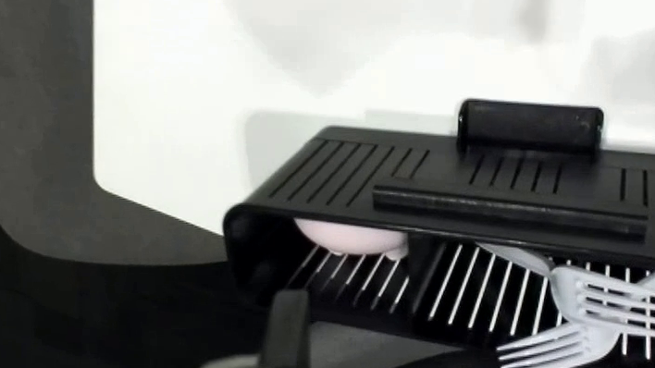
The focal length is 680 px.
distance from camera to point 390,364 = 69.5 cm.
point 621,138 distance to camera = 35.5 cm.
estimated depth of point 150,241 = 88.2 cm.
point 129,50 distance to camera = 44.7 cm.
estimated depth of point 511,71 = 36.4 cm.
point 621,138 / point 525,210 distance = 10.2 cm.
